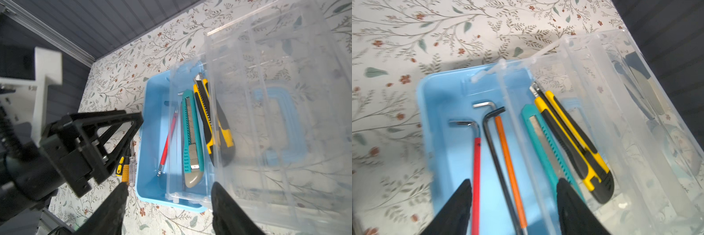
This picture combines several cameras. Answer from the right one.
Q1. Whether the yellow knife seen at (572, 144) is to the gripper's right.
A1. Yes

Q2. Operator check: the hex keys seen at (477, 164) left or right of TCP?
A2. Left

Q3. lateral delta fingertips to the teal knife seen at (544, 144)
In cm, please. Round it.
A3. Right by 4 cm

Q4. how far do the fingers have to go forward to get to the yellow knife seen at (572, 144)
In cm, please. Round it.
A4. Around 8 cm

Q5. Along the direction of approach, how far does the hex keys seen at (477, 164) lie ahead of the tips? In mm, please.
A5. Around 102 mm

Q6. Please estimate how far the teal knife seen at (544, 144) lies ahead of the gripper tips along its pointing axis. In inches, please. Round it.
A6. Around 3 in

